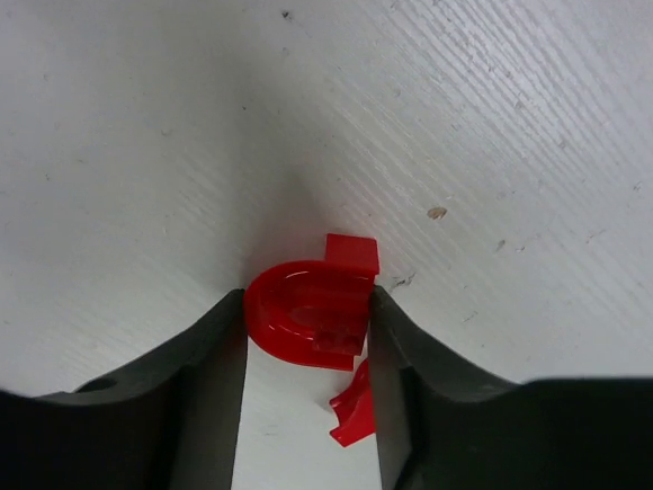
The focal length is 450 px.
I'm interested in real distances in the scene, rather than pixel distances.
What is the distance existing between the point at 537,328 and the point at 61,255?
0.17 meters

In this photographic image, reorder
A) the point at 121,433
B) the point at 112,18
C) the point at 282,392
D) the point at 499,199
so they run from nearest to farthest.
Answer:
the point at 121,433
the point at 112,18
the point at 499,199
the point at 282,392

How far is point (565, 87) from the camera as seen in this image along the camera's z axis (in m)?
0.12

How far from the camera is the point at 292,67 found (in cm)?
11.7

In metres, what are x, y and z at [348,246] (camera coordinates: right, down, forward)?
(0.007, 0.000, 0.138)

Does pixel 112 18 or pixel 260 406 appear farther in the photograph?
pixel 260 406

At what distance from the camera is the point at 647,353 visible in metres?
0.16

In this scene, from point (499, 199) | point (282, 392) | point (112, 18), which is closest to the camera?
point (112, 18)

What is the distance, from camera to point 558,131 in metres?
0.12

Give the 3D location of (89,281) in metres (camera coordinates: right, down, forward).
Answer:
(-0.080, 0.012, 0.148)

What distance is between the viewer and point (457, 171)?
13.1 cm

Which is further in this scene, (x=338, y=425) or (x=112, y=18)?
(x=338, y=425)

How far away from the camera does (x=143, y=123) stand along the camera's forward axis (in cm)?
12.4

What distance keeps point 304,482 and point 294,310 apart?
107mm

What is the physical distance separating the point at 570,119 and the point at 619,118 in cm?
1.4

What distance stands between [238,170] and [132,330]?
0.07 metres

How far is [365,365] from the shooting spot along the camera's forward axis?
0.537ft

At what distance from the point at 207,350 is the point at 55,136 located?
3.17 inches

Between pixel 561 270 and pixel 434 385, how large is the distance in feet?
0.33

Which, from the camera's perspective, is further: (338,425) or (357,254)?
(338,425)

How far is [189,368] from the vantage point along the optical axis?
8.4 centimetres

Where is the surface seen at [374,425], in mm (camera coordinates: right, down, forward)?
(17, 65, 161)

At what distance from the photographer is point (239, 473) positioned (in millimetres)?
197
